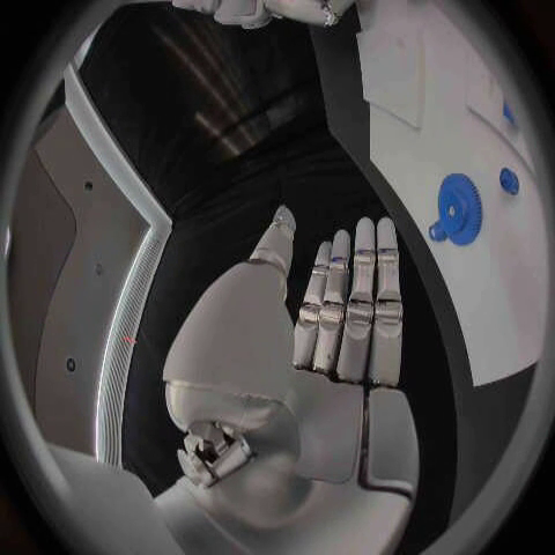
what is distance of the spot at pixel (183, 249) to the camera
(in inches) 44.2
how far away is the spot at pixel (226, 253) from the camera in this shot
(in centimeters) 92.6
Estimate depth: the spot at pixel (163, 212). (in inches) 48.9
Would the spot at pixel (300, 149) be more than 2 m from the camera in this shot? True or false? false
